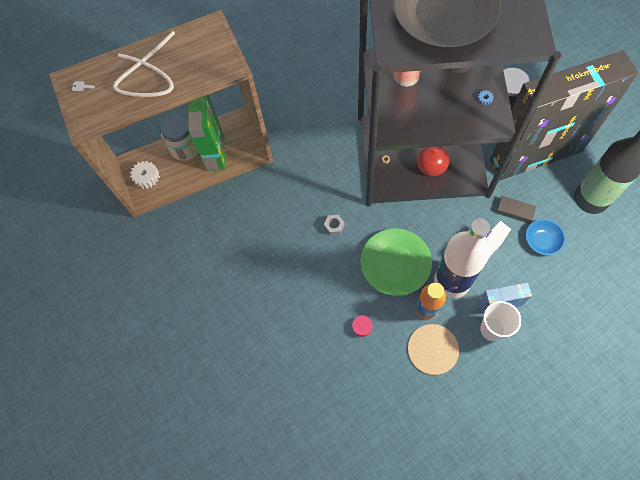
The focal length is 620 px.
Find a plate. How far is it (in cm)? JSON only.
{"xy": [396, 262], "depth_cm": 130.3}
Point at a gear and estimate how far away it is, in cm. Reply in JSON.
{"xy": [144, 174], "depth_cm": 139.9}
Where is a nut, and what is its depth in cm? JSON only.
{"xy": [331, 220], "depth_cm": 133.7}
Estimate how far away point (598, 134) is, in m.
1.394
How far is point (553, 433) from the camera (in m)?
1.171
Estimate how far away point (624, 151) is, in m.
1.132
